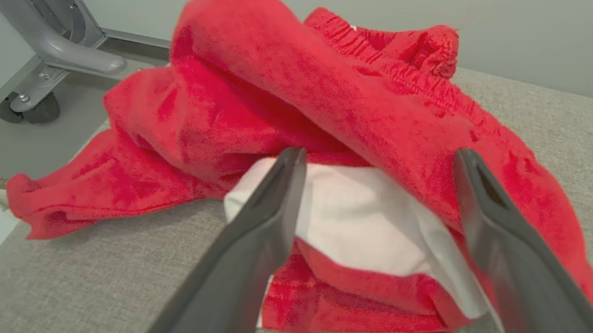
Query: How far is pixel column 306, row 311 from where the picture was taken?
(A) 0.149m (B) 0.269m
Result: A
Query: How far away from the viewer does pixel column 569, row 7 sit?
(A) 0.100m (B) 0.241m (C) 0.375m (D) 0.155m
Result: C
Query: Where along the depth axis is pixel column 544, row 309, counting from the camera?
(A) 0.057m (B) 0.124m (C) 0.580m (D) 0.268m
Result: A
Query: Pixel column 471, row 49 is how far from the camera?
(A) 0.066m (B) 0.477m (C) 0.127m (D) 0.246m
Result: B
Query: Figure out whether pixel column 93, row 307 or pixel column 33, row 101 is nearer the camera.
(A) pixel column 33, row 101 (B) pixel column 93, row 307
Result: B
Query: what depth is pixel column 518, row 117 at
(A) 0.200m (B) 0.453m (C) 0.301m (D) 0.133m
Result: A
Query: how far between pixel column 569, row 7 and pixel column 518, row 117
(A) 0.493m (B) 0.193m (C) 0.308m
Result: C
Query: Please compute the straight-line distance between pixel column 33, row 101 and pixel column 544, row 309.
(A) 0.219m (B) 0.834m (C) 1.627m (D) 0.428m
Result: B
